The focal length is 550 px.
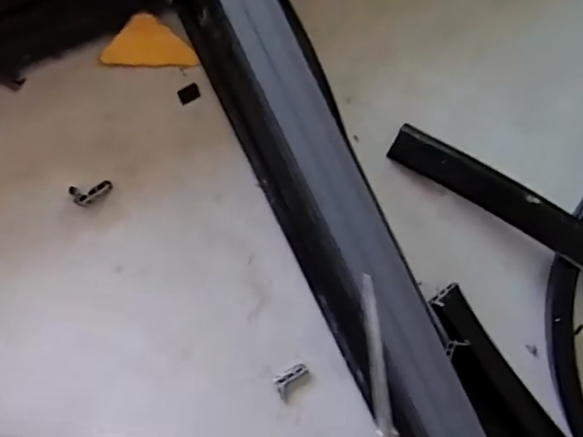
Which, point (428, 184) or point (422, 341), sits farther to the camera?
point (428, 184)

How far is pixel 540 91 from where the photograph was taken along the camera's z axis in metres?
0.483

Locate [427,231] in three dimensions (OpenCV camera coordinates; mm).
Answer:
(113, 11, 459)

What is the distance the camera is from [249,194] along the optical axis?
43.3cm

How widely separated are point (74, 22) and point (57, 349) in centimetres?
24.9

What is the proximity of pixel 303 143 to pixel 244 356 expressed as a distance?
0.585 feet

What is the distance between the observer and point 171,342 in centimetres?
42.6

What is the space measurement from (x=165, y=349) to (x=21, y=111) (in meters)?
0.215

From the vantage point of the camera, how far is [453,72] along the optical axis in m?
0.480

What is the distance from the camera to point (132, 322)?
1.381ft

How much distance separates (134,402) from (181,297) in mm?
87

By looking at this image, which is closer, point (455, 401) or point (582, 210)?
point (455, 401)

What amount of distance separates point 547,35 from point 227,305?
358 mm

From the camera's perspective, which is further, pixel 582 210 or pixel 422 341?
pixel 582 210

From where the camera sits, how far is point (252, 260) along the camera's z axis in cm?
43.4

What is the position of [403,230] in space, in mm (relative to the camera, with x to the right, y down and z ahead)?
(94, 10, 460)

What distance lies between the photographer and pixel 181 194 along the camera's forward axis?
1.407ft

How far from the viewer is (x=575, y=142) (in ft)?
1.548

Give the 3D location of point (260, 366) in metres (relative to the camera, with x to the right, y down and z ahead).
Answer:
(-0.025, 0.118, 0.437)

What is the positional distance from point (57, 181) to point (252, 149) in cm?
15.1

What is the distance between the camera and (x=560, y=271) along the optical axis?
45.3cm
